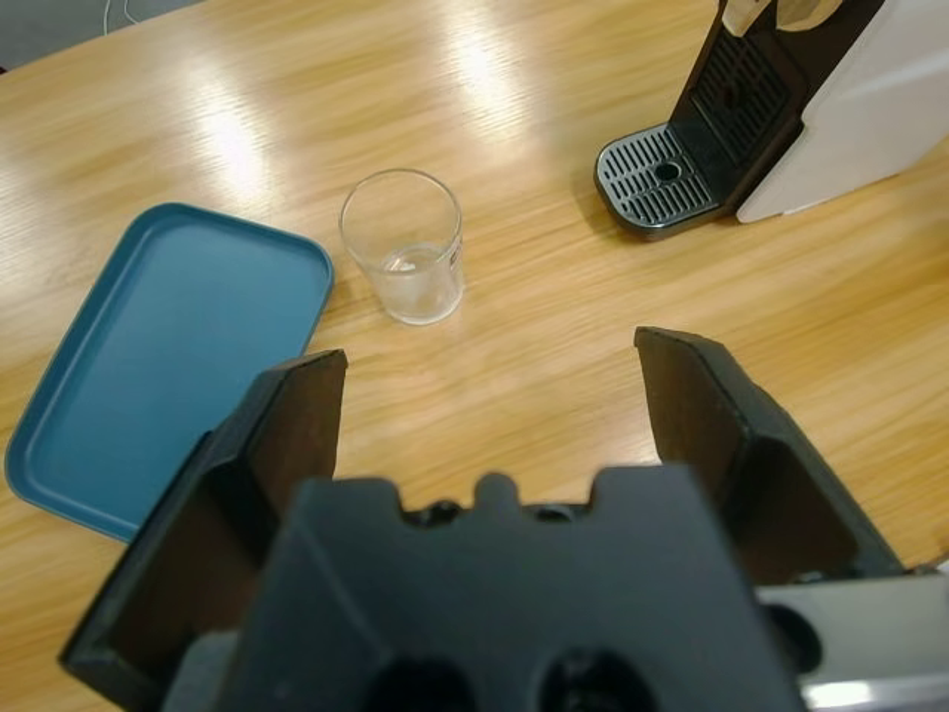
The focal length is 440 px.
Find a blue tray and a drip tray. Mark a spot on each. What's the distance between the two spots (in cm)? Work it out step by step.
Blue tray: pixel (205, 297), depth ≈ 33.6 cm
Drip tray: pixel (650, 184), depth ≈ 33.4 cm
Offset in the image plane ≈ 35.0 cm
Depth offset = 33.6 − 33.4 = 0.2 cm
Straight-line distance = √(offset in the image plane² + depth offset²) = √(35.0² + 0.2²) = 35.0 cm
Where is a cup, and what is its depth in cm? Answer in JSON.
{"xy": [401, 218], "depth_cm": 32.7}
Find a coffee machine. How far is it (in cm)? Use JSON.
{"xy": [811, 100], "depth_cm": 23.4}
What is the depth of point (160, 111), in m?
0.382
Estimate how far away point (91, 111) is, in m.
0.383
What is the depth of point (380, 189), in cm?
27.5
